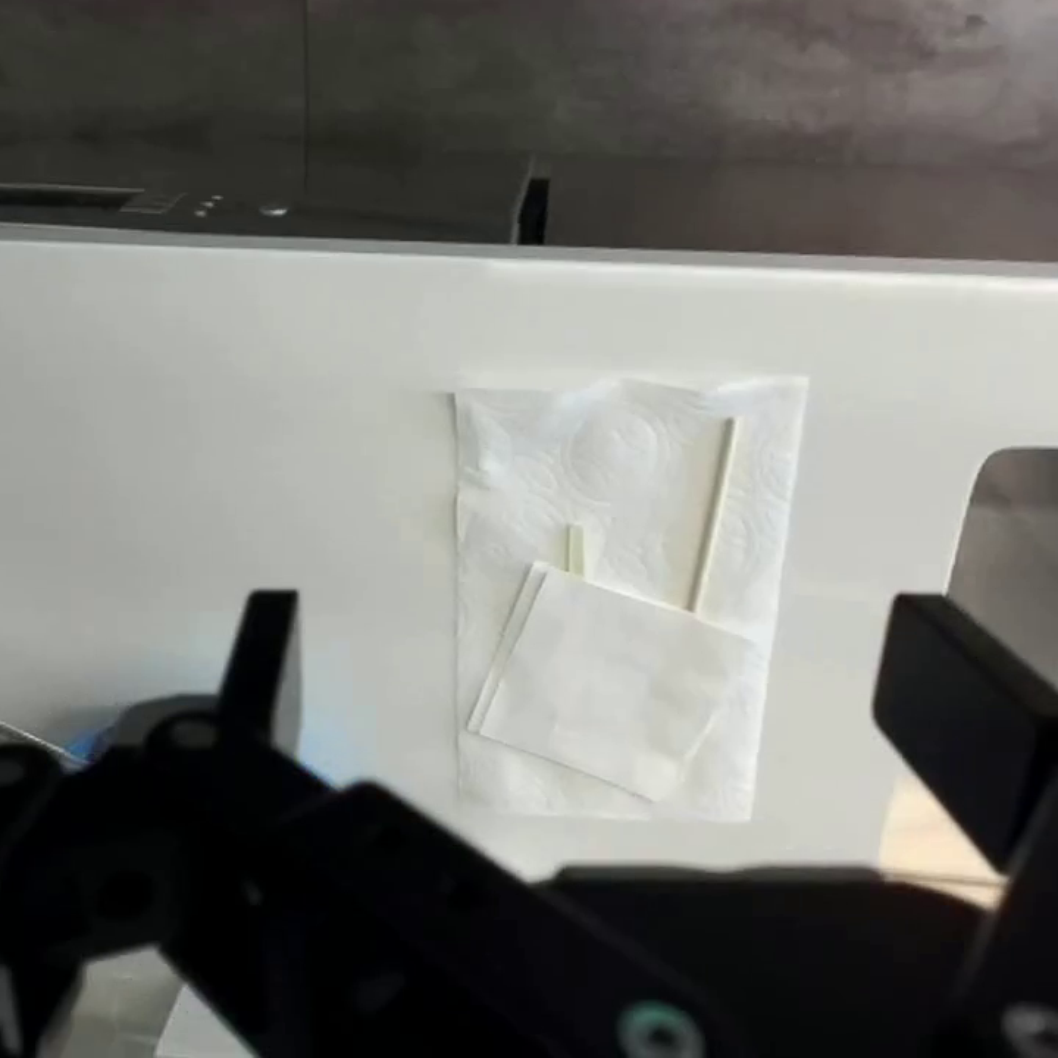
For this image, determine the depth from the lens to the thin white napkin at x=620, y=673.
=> 61.9 centimetres
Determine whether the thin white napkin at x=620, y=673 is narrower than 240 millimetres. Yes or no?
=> yes
